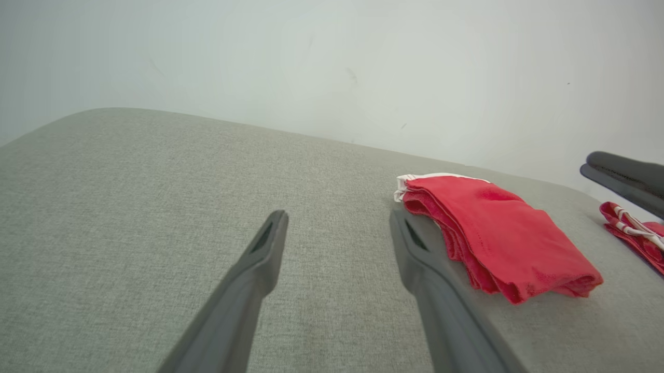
I want to know how far pixel (90,262) is from the camera. (Unit: m)
0.162 metres.

Ranking pixel (248,37) and pixel (526,297) by distance from the camera, which comes out farther?
Pixel (248,37).

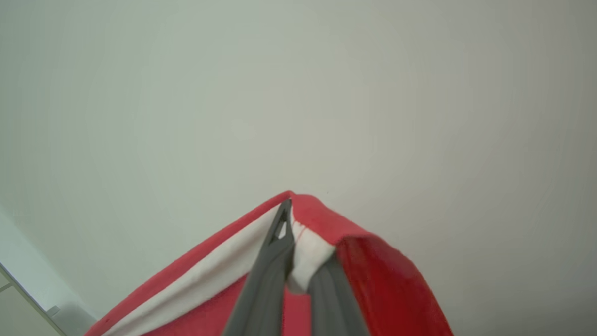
I want to know how far pixel (540,98) is from the camera. (Unit: m)
0.239 metres.

Ranking pixel (494,237) and pixel (442,294) by distance from the camera, which comes out farther?
Pixel (442,294).

